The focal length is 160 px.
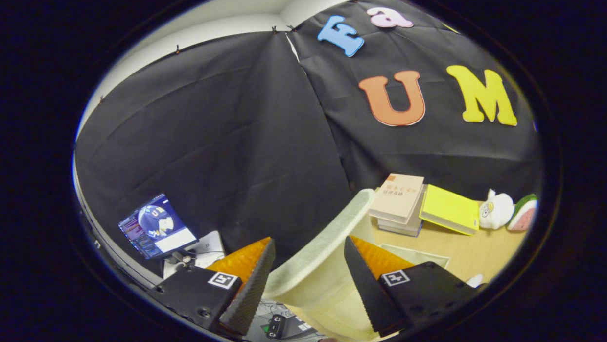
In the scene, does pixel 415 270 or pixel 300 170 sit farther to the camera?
pixel 300 170

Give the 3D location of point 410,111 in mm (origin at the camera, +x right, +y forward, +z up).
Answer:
(471, 533, 307)

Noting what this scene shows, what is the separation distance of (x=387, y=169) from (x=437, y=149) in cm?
31.2

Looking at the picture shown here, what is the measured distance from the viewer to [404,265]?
0.072 m

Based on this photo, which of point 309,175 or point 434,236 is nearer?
point 434,236

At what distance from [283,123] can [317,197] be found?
1.669ft

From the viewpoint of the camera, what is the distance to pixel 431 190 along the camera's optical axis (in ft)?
1.422

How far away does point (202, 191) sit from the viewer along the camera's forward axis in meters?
0.676

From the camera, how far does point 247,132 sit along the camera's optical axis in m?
0.725

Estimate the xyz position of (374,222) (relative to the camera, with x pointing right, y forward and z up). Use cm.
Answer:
(28.2, 55.0, -23.5)

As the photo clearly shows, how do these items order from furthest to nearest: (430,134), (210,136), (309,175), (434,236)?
(309,175) → (210,136) → (430,134) → (434,236)

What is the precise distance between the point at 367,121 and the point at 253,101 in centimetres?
59.1

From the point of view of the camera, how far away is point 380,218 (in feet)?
1.511

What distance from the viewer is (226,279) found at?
0.061 metres

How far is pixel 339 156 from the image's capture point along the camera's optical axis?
939 millimetres

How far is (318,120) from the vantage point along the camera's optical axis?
2.767 feet

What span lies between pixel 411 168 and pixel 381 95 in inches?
17.08
